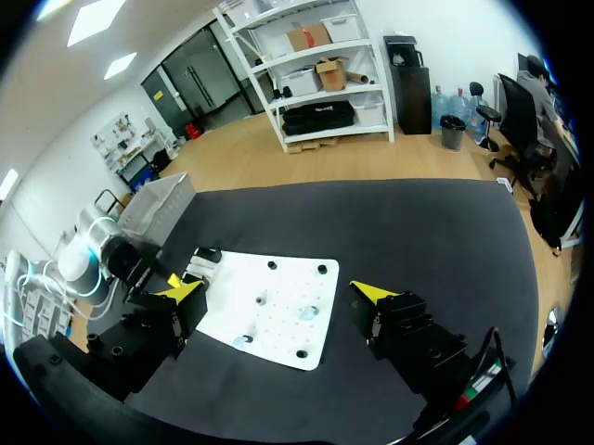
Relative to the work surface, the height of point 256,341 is 0.000m.
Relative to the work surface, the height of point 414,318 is 0.175m.
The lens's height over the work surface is 0.260m.
